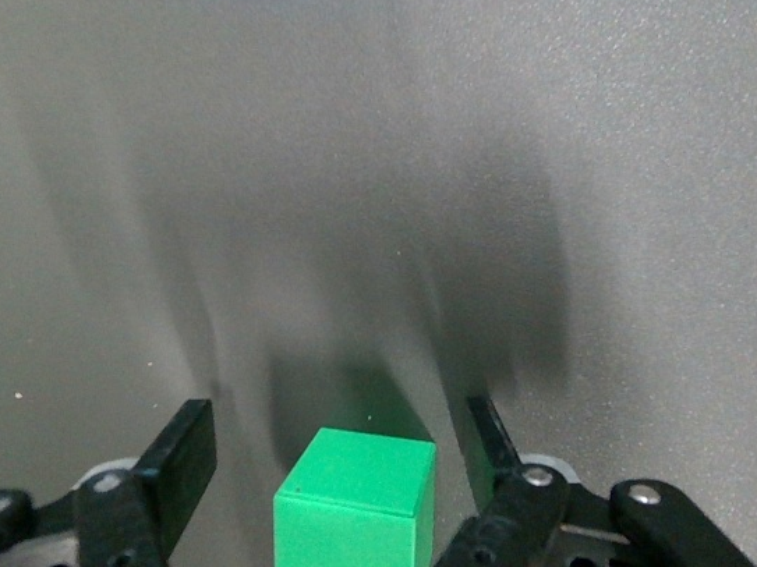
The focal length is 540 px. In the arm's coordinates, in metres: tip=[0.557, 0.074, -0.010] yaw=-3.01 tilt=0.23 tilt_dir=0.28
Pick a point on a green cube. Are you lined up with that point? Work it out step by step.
Green cube: at (353, 505)
Where the gripper would land: (339, 442)
Error right in the image ≈ 0.015 m
Error up in the image ≈ 0.006 m (measured parallel to the ground, though from here the point appears below the landing spot)
Image right, in the arm's axes = (cos(yaw), sin(yaw)) = (cos(-3.01), sin(-3.01)) = (-0.991, -0.131)
Image up, in the arm's axes = (-sin(yaw), cos(yaw)) = (0.131, -0.991)
Move = error right × image right + error up × image up = 0.015 × (-0.991, -0.131) + 0.006 × (0.131, -0.991) = (-0.014, -0.008) m
Target = tip + move = (0.557, 0.074) + (-0.014, -0.008) = (0.543, 0.066) m
Length of the move = √((-0.014)² + (-0.008)²) = 0.016 m
Lined up (within 0.02 m)? 0.016 < 0.02, so yes
